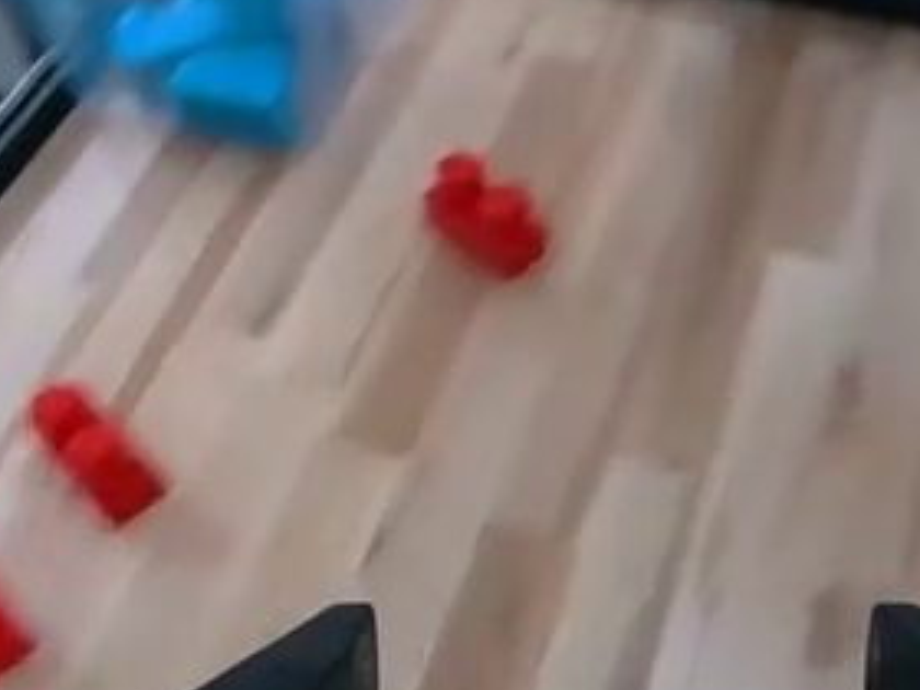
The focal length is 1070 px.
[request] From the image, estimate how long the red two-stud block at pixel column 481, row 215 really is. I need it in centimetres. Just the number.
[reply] 6.5
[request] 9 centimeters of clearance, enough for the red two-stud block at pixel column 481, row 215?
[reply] yes
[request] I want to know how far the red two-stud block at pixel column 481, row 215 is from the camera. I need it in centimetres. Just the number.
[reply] 52.5
